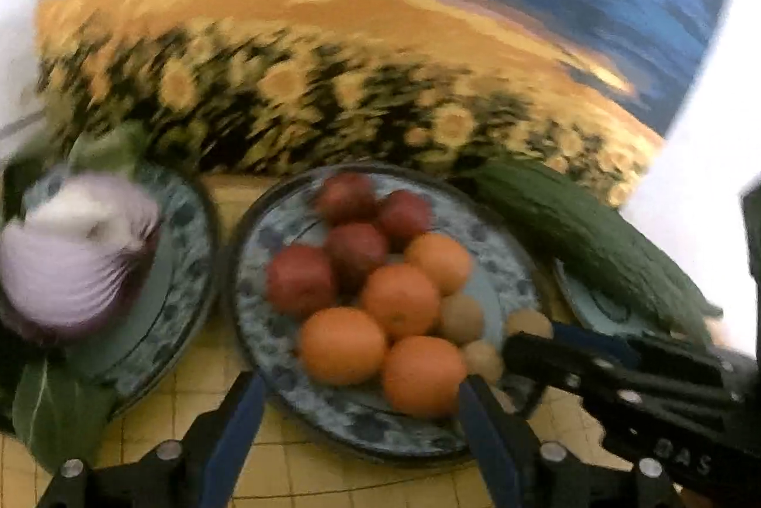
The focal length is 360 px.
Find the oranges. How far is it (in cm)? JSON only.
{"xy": [343, 346], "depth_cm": 13.0}
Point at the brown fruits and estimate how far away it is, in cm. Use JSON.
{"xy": [463, 318], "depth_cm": 15.7}
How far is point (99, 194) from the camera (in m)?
0.123
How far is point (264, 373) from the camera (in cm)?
13.3
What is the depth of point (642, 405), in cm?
7.6
